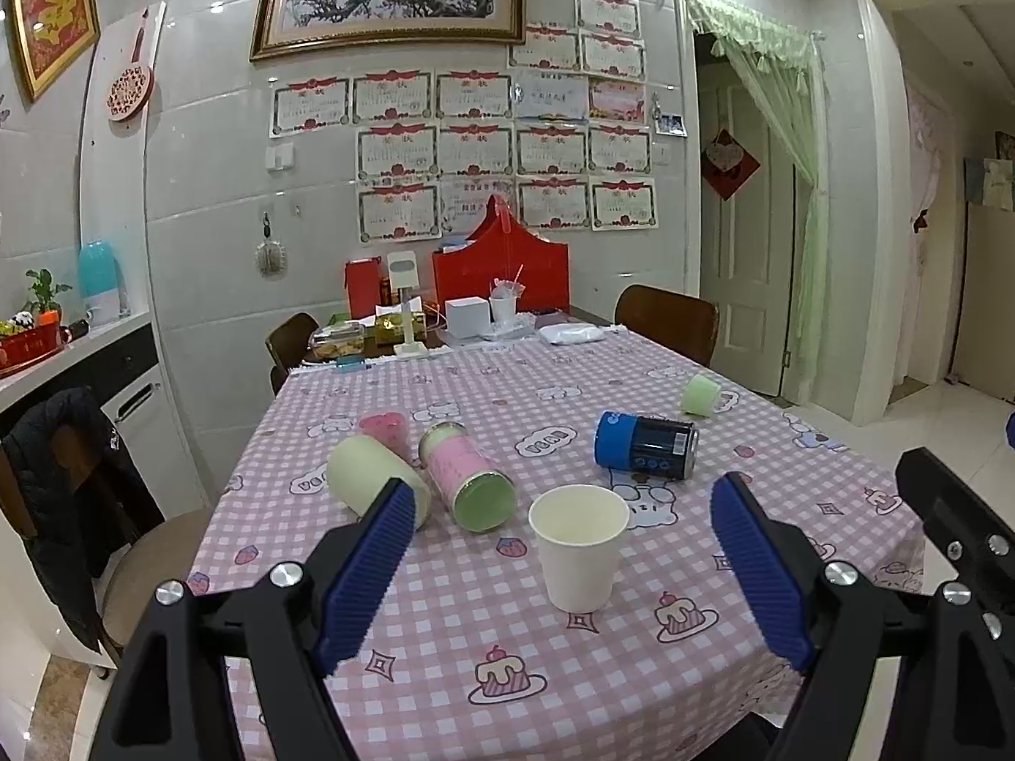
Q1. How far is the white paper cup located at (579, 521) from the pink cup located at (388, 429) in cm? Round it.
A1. Approx. 28 cm

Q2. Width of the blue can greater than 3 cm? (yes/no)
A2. Yes

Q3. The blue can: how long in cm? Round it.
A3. Approx. 12 cm

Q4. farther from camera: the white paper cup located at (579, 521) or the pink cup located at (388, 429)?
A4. The pink cup

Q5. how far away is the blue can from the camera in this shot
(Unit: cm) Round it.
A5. Approx. 50 cm

